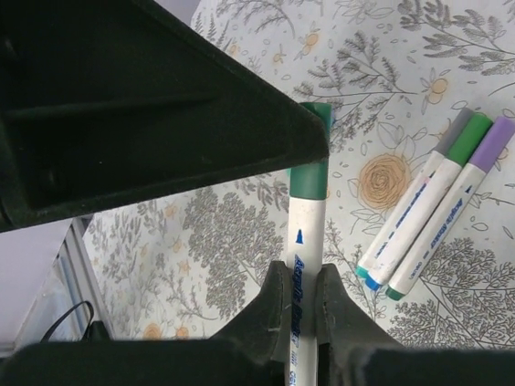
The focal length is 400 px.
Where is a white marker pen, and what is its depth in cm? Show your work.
Location: (499, 134)
Opposite edges: (391, 298), (509, 120)
Apparent size = sqrt((509 - 391)^2 + (298 - 120)^2) = 214 px
Real size: about 12.2 cm
Distance from the camera = focal length * real size / apparent size = 400 * 12.2 / 214 = 22.8 cm
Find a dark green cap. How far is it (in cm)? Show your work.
Location: (467, 141)
Opposite edges: (455, 161), (484, 115)
Apparent size = sqrt((484 - 455)^2 + (161 - 115)^2) = 54 px
Real size: about 3.0 cm
Distance from the camera = focal length * real size / apparent size = 400 * 3.0 / 54 = 22.2 cm
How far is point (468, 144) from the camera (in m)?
0.226
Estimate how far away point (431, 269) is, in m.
0.238
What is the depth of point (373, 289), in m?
0.249
